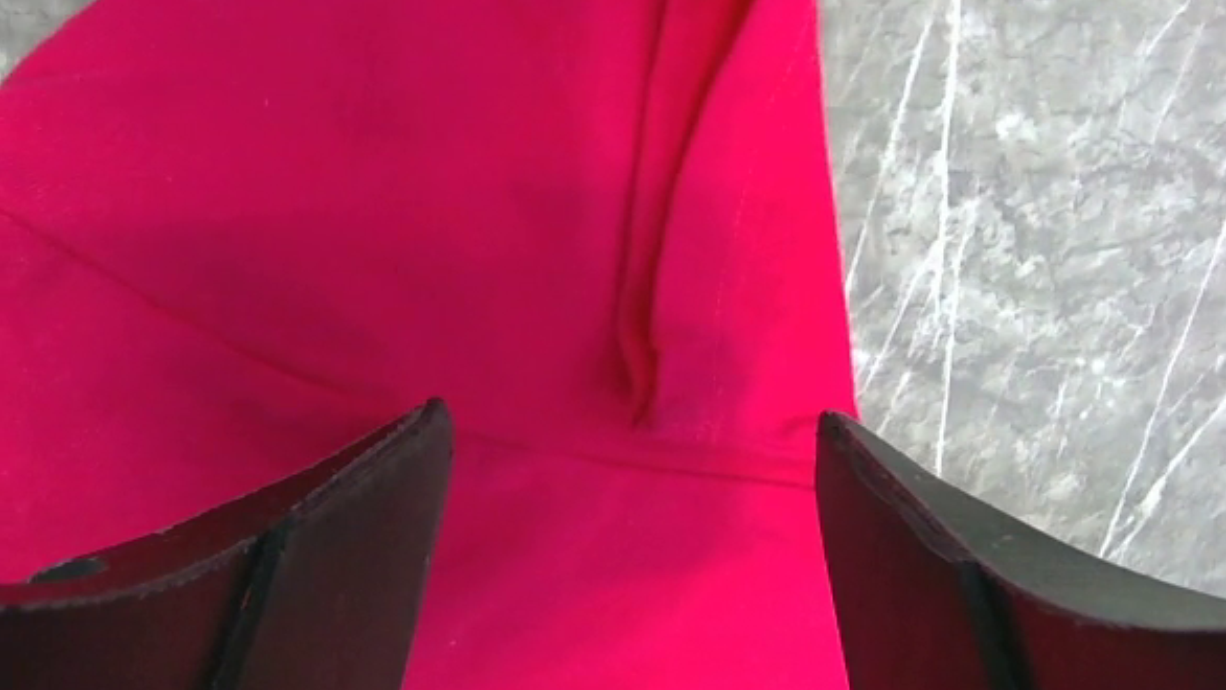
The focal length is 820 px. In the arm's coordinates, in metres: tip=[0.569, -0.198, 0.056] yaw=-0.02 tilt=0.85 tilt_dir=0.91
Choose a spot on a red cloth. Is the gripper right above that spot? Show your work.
Red cloth: at (452, 124)
Spot straight below the gripper: (550, 381)
Offset right in the picture ≈ -0.020 m
Offset up in the picture ≈ 0.053 m
Picture right, in the arm's axes = (cos(yaw), sin(yaw)) = (cos(-0.02), sin(-0.02)) = (1.000, -0.020)
Picture up, in the arm's axes = (-sin(yaw), cos(yaw)) = (0.020, 1.000)
Move = offset right · picture right + offset up · picture up = -0.020 · (1.000, -0.020) + 0.053 · (0.020, 1.000) = (-0.019, 0.053) m
Target = tip + move = (0.569, -0.198) + (-0.019, 0.053) = (0.550, -0.145) m
Length of the move = √((-0.019)² + 0.053²) = 0.056 m
Lined up (within 0.02 m)? 0.056 ≥ 0.02, so no
